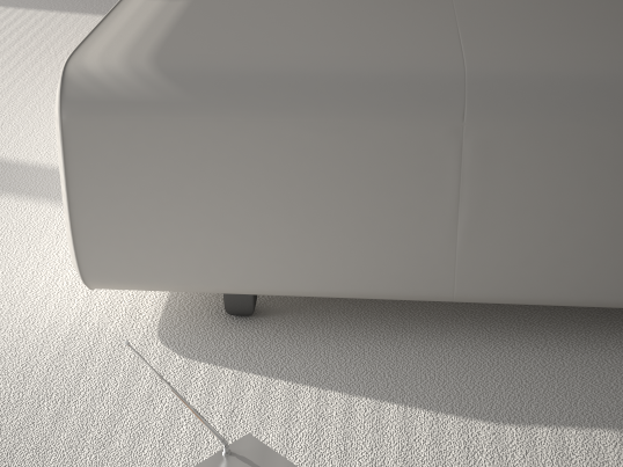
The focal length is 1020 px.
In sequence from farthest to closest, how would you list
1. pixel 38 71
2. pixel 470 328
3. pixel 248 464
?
pixel 38 71
pixel 470 328
pixel 248 464

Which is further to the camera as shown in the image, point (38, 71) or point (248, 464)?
point (38, 71)

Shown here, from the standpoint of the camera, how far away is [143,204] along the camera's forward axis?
176 centimetres

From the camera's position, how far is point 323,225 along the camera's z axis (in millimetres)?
1753

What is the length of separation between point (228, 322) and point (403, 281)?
0.36m

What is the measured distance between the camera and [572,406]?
172 centimetres

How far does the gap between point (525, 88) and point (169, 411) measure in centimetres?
78

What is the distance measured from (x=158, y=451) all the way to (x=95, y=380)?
230 mm

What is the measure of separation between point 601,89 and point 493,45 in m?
0.21

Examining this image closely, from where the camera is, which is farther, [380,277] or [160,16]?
[160,16]

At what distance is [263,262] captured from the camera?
5.90 ft

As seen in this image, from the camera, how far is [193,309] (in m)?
1.99

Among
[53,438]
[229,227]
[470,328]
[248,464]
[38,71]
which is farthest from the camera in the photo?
[38,71]

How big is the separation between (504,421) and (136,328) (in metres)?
0.70

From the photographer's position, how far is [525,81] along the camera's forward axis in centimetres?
164

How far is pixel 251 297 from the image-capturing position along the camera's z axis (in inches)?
75.8

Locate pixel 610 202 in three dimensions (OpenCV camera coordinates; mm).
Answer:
(488, -52, 1694)

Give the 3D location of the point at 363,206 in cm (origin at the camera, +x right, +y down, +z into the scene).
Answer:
(9, -5, 173)

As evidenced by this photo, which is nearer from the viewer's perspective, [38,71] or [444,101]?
[444,101]

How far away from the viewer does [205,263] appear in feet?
5.93

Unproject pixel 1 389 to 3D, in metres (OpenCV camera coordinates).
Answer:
(-0.53, 0.27, 1.76)

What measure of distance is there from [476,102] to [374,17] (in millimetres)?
364

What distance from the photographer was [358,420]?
169 cm
